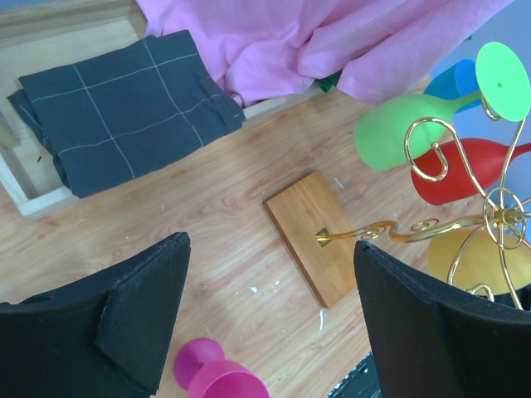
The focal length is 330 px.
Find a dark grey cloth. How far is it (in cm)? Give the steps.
Location: (117, 115)
Edges: (41, 142), (210, 77)
Size in pixels = √((210 − 41)² + (142 − 77)²) = 181 px
Real size ≈ 23.9 cm
Depth = focal length × real size ÷ size in pixels = 330 × 23.9 ÷ 181 = 43.6 cm
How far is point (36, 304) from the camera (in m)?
0.06
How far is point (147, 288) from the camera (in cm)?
10.1
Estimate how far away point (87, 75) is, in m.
0.43
